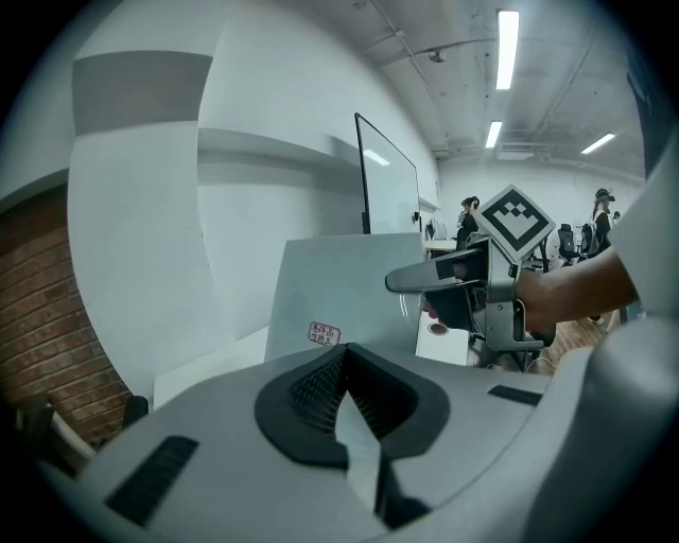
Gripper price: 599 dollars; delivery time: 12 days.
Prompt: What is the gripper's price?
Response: 599 dollars

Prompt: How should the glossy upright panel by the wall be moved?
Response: Carefully, holding it by the edges

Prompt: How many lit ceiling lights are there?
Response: There are three lit ceiling lights.

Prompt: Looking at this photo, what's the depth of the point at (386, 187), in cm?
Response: 96.1 cm.

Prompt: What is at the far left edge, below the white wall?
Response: A brick wall

